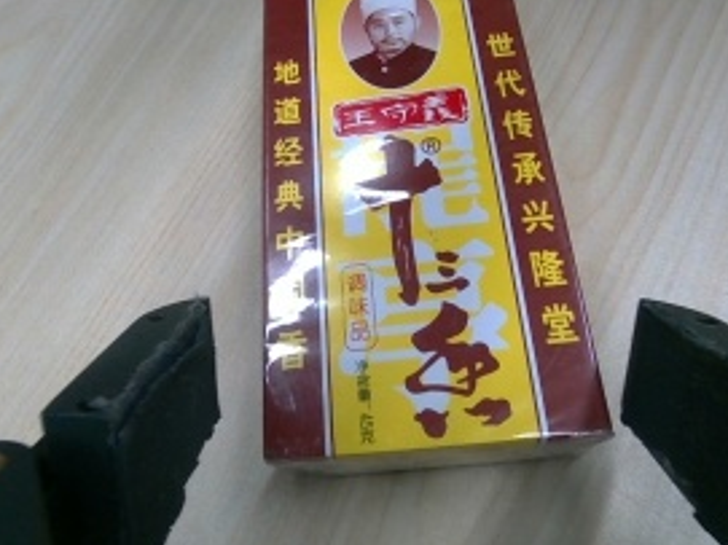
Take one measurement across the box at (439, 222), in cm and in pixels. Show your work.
True size: about 5.8 cm
Endpoints: (267, 222), (565, 222)
Apparent size = 565 - 267 = 298 px
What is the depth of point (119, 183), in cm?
15.2
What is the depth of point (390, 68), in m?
0.13
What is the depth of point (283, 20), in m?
0.14
